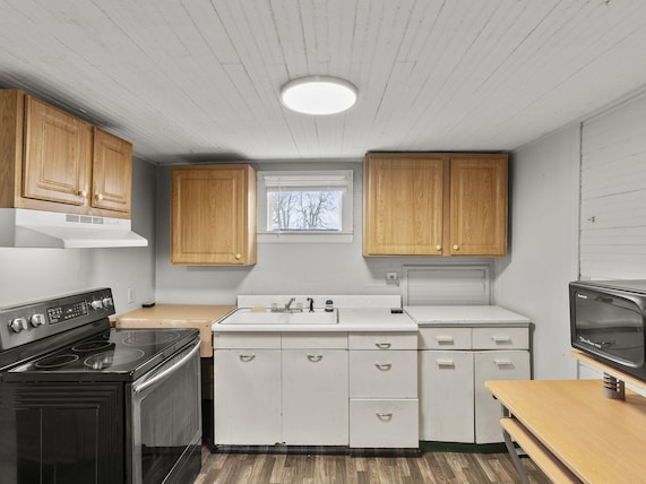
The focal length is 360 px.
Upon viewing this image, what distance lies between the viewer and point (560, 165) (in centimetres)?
219

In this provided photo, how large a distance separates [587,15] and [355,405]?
229cm

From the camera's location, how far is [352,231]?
3.07 meters

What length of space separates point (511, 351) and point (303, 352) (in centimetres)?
142

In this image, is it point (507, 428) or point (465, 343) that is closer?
point (507, 428)

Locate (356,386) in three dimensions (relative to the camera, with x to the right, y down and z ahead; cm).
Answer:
(23, 97, 241)

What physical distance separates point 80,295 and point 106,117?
1.01 metres

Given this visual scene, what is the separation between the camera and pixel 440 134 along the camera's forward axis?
229 cm

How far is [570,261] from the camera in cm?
208

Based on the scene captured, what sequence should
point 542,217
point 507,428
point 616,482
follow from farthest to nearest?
1. point 542,217
2. point 507,428
3. point 616,482

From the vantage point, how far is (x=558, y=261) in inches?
86.5

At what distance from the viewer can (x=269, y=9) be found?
1.04 m

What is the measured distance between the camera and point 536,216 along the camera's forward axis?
2433 millimetres

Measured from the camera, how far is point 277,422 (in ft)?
7.96

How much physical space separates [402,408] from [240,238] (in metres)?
1.68

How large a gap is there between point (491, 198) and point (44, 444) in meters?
2.98

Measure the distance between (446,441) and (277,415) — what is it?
3.82 feet

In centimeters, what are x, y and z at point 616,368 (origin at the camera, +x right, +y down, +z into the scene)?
(112, 48, 136)

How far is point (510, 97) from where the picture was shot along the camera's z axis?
1696mm

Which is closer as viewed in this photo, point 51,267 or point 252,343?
point 51,267

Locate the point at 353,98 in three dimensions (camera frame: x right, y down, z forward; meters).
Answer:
(0.14, -0.65, 1.62)

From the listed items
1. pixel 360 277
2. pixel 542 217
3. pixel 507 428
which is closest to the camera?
pixel 507 428

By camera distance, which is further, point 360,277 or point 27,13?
point 360,277
